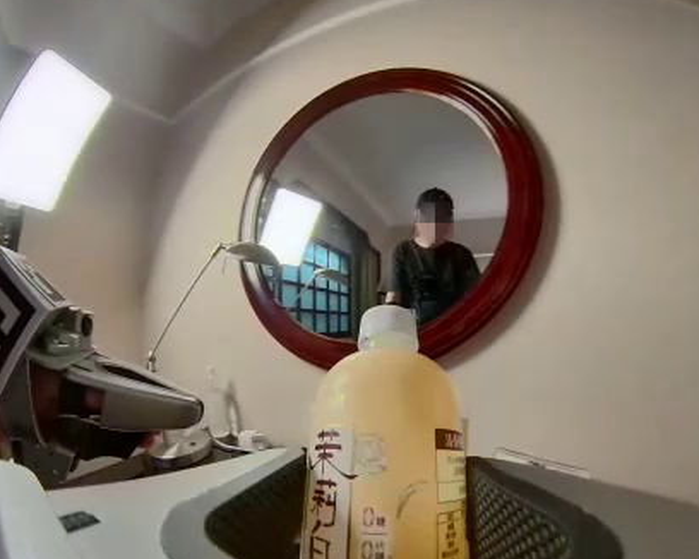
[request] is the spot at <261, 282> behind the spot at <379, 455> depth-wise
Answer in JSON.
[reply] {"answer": true}
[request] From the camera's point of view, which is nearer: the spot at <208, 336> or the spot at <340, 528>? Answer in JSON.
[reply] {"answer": "spot at <340, 528>"}
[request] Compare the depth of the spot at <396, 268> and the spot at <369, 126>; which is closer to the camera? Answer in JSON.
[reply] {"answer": "spot at <396, 268>"}
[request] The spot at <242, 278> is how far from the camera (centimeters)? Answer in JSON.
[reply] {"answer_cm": 74.3}
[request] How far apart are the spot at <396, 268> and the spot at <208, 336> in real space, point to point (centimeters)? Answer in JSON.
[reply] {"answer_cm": 66.5}
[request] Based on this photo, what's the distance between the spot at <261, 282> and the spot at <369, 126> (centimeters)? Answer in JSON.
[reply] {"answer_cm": 50.6}
